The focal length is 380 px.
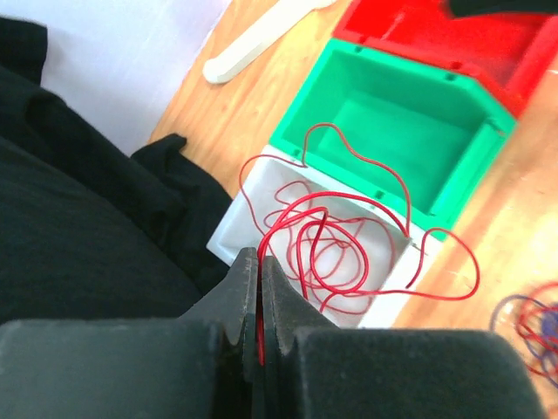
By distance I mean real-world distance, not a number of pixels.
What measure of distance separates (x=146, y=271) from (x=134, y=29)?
327mm

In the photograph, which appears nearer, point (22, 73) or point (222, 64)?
point (22, 73)

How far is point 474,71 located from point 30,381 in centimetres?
35.1

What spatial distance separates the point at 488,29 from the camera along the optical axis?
1.265 feet

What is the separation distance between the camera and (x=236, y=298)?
0.309 ft

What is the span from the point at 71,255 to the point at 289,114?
9.14 inches

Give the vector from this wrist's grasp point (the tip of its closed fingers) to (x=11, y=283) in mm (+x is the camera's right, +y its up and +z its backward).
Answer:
(-121, -15, -24)

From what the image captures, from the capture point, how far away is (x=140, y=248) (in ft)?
1.104

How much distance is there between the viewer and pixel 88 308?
0.205 metres

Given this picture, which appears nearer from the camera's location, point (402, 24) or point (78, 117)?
point (78, 117)

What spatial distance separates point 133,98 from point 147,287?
1.067ft

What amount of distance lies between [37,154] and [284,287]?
338 mm

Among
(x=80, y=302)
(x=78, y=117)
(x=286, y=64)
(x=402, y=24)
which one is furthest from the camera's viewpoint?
(x=286, y=64)

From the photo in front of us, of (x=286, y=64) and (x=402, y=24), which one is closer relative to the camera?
(x=402, y=24)

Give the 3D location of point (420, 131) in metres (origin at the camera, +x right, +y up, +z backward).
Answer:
(0.144, 0.080, -0.391)

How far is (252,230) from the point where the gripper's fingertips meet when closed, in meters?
0.259

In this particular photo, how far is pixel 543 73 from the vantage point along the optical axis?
0.327 meters

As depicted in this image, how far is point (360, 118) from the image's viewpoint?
422 millimetres

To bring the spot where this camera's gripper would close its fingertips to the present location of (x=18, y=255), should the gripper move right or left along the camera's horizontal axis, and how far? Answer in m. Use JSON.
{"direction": "left", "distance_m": 0.132}

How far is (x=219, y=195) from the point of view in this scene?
0.474 m

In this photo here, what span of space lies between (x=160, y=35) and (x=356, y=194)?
1.160 feet

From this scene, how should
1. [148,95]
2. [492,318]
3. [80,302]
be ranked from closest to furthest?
[80,302]
[492,318]
[148,95]

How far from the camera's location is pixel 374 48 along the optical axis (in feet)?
1.143

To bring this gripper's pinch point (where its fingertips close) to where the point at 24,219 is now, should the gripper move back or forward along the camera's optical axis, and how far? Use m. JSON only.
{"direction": "forward", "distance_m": 0.076}

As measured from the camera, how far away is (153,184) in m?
0.429

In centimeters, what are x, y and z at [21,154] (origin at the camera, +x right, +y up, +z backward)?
(-20.0, 4.3, -28.1)

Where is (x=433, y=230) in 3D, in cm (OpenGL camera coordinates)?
(13.0, -1.7, -32.3)
